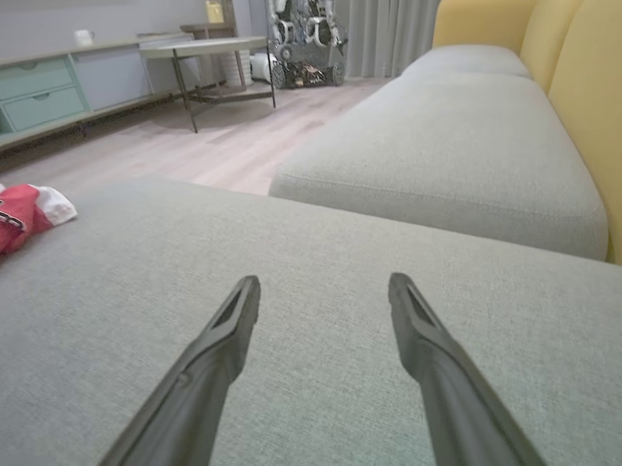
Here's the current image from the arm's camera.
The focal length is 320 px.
<question>Need the camera-distance difference: point (x=503, y=76) minus point (x=19, y=277). In inches, please. No need to be exact.</question>
<answer>34 inches</answer>
<question>Can you tell how far point (x=360, y=428) is from the camera in inches? No need to be exact.</question>
<answer>6 inches</answer>
<question>If I'm looking through this camera, how far away is point (x=32, y=227) in inches? No need to be exact.</question>
<answer>15 inches</answer>
<question>How far off is point (x=598, y=250) from whoever took this picture in inches? No need to be exact.</question>
<answer>17 inches</answer>
<question>Ranking point (x=272, y=384) and point (x=270, y=149) by distance from the camera, which comes out farther?</question>
<answer>Point (x=270, y=149)</answer>
<question>Find the real distance, not the image one, between point (x=270, y=149) and point (x=503, y=76). In inches, please. No need to be exact.</question>
<answer>43 inches</answer>
